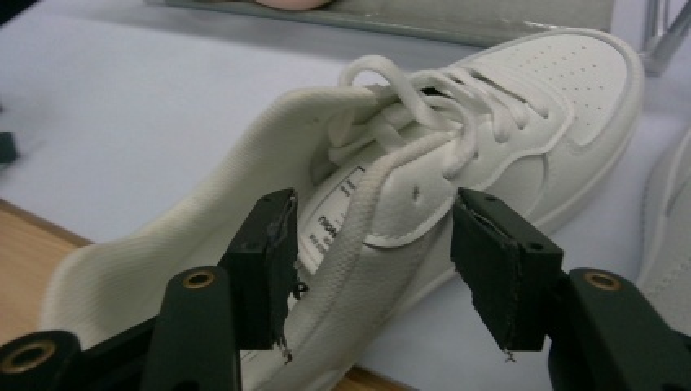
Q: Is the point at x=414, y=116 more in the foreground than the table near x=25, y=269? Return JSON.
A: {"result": true}
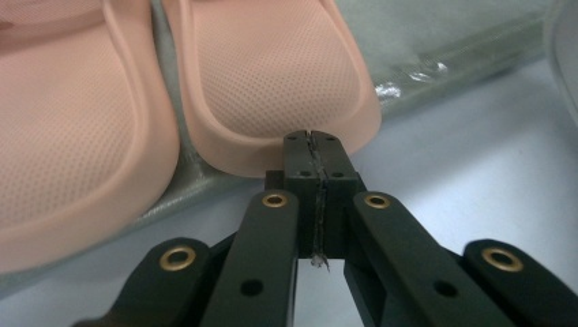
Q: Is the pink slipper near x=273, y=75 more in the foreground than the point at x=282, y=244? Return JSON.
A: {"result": false}
